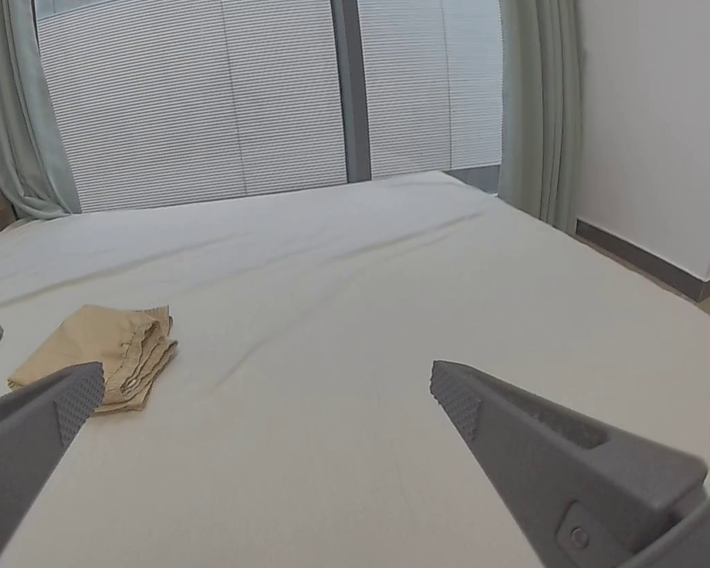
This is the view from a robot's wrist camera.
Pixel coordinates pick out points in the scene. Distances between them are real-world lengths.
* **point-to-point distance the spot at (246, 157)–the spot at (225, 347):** 1.12 meters.
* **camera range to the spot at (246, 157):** 1.44 meters.
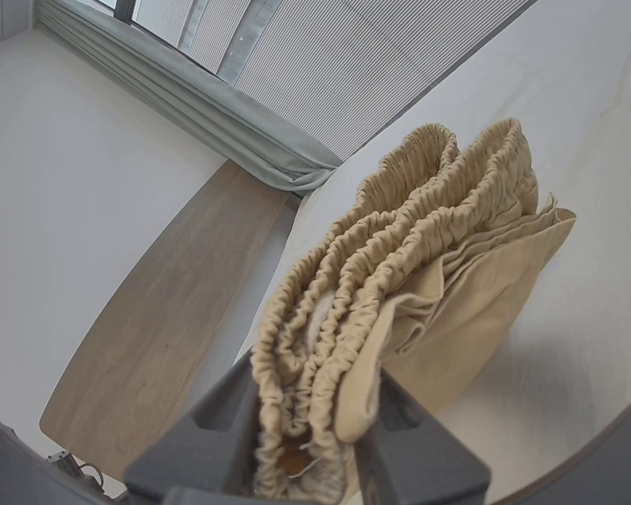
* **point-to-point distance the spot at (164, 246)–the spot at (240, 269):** 0.32 meters.
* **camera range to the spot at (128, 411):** 0.58 meters.
